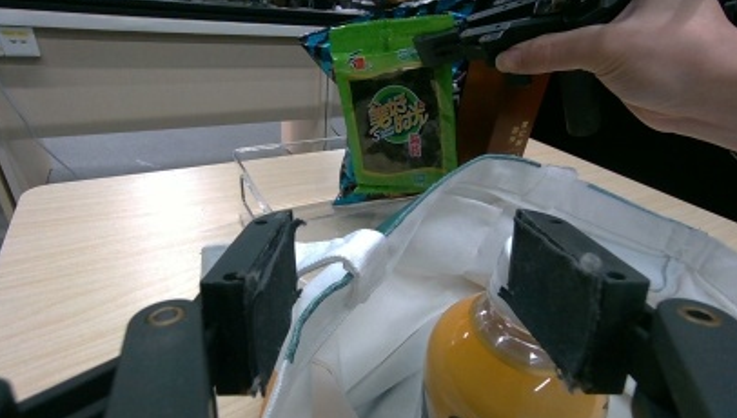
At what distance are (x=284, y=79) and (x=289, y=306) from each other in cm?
167.9

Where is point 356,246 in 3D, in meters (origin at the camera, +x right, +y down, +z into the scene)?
(-0.005, 0.015, 0.157)

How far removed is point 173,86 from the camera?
145.5 cm

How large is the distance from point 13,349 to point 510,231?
13.65 inches

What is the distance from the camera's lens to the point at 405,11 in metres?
0.374

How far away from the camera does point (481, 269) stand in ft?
0.970

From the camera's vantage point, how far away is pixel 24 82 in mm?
1242

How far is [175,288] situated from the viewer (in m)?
0.328

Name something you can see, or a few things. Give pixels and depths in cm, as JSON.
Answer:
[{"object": "white tote bag", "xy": [423, 255], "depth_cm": 28.7}, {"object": "orange juice bottle", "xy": [494, 380], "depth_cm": 11.9}, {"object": "brown box", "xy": [501, 108], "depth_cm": 33.8}]

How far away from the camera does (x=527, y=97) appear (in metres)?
0.346

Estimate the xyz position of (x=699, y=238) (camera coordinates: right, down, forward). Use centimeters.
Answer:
(22.4, 2.0, 26.2)

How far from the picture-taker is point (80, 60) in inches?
50.59

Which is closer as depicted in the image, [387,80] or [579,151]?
[387,80]

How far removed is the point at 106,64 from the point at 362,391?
150.9 centimetres

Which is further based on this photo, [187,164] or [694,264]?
[187,164]

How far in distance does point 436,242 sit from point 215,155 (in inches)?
81.96

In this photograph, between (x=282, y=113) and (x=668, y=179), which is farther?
(x=282, y=113)

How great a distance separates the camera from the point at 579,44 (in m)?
0.228
